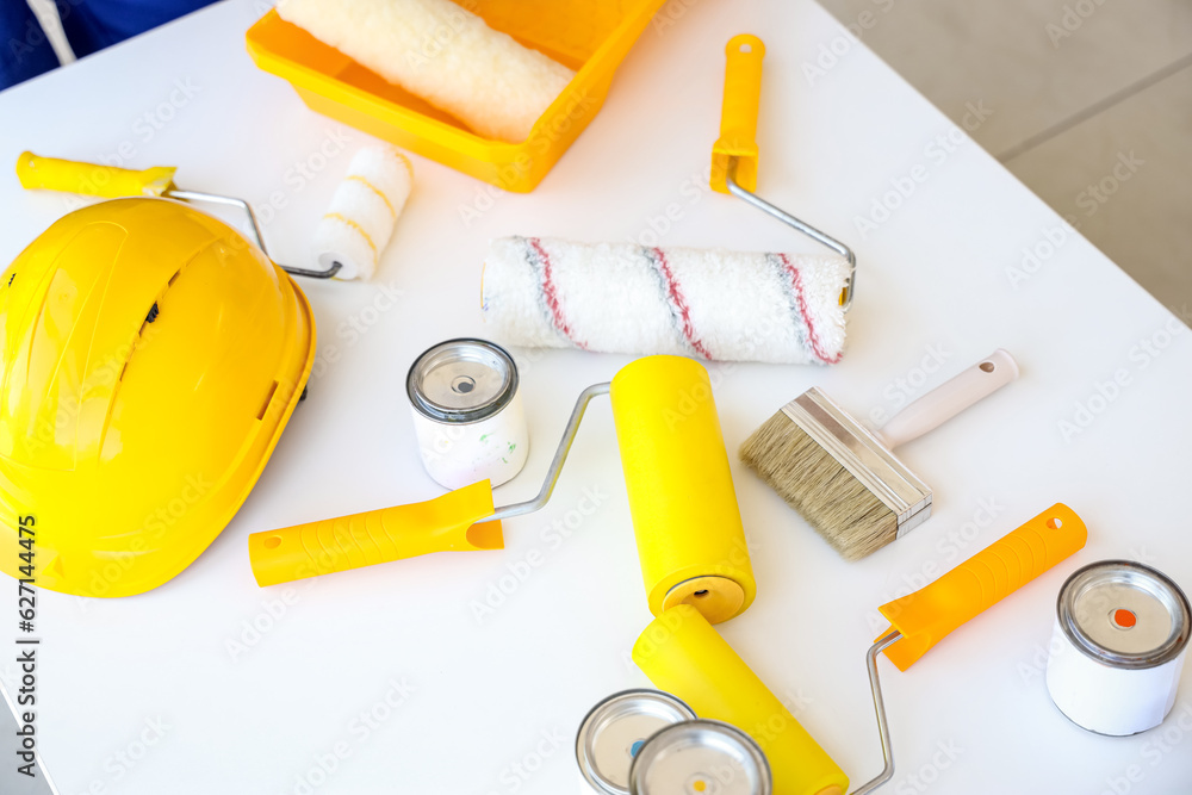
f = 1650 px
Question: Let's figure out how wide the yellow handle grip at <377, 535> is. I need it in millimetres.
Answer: The true width of the yellow handle grip at <377, 535> is 31 millimeters.

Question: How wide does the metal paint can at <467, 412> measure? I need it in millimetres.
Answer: The width of the metal paint can at <467, 412> is 67 millimeters.

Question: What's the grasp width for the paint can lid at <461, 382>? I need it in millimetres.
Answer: The true width of the paint can lid at <461, 382> is 69 millimeters.

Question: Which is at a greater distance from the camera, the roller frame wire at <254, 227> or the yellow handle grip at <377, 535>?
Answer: Of the roller frame wire at <254, 227> and the yellow handle grip at <377, 535>, the one sitting further away is the roller frame wire.

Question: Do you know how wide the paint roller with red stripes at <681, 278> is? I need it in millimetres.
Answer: The physical width of the paint roller with red stripes at <681, 278> comes out to 241 millimeters.

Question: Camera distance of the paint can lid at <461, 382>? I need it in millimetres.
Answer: The paint can lid at <461, 382> has a depth from the camera of 1023 millimeters.

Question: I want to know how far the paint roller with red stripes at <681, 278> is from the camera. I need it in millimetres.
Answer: The camera sees the paint roller with red stripes at <681, 278> at a depth of 1076 millimeters.

